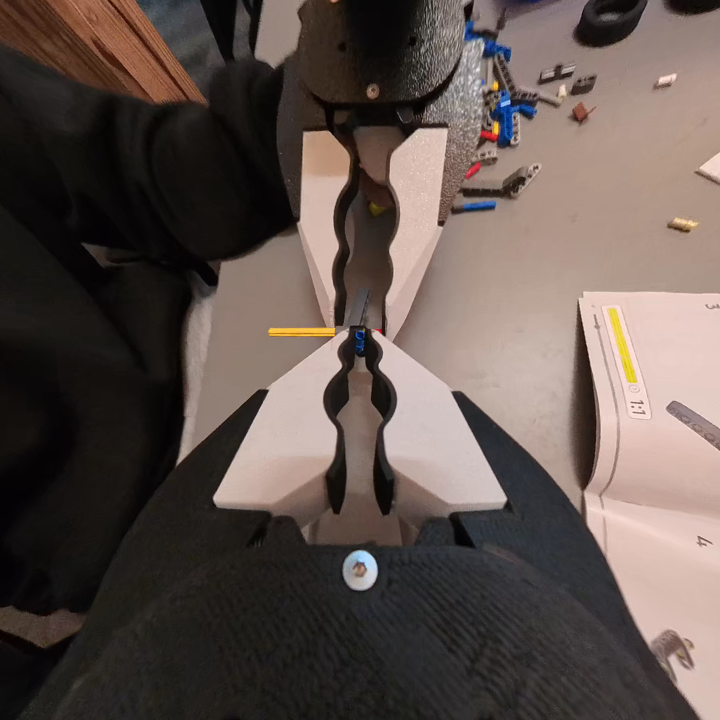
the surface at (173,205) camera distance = 28.2 centimeters
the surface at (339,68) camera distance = 13.4 centimeters
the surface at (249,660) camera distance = 4.1 centimeters
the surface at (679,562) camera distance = 15.1 centimeters
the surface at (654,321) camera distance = 18.1 centimeters
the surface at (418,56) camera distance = 12.7 centimeters
